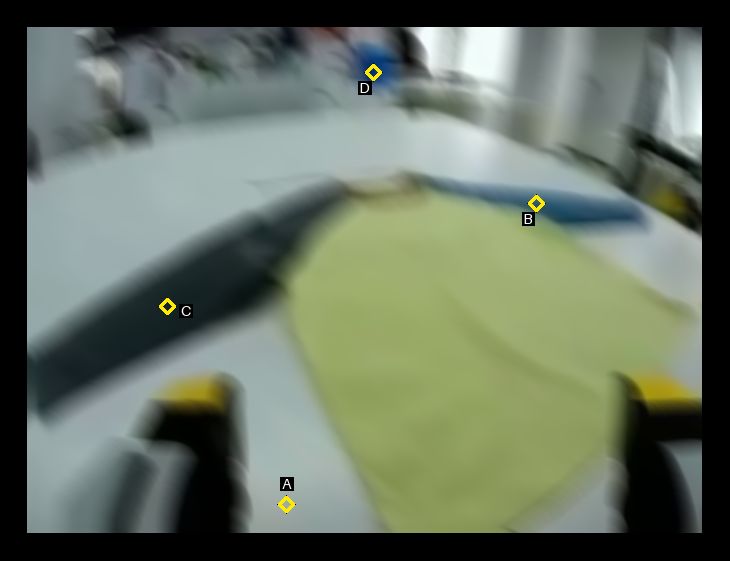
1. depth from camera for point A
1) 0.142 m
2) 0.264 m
1)
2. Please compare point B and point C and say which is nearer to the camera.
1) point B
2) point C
2)
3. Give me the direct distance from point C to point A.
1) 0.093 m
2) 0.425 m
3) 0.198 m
3)
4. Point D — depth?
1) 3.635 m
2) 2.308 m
2)
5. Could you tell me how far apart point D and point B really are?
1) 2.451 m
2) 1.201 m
1)
